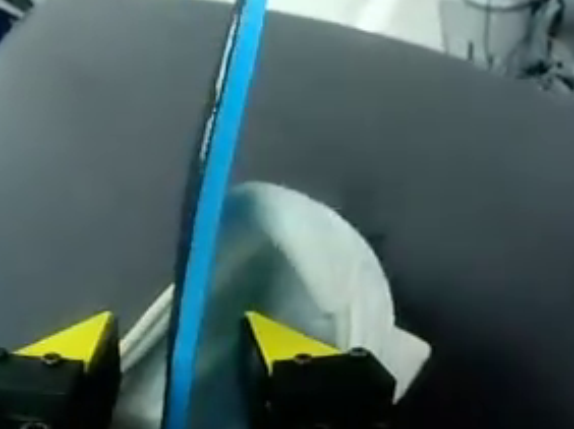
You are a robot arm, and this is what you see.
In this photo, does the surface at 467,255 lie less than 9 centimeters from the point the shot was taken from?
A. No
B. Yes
A
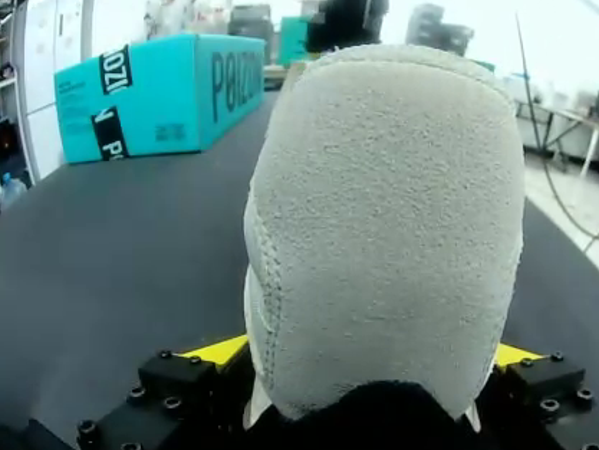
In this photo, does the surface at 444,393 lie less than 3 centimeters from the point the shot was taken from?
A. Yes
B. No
B
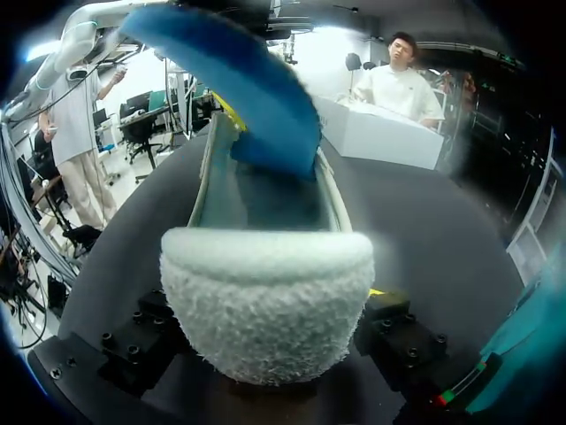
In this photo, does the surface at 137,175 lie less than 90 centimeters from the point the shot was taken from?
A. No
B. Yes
A
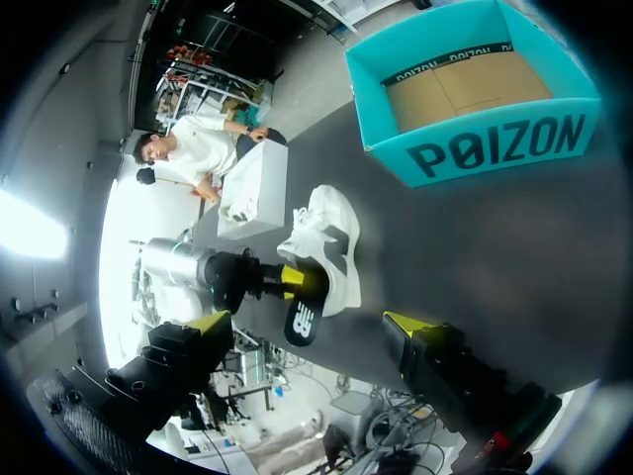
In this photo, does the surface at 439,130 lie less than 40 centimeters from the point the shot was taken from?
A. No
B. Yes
B
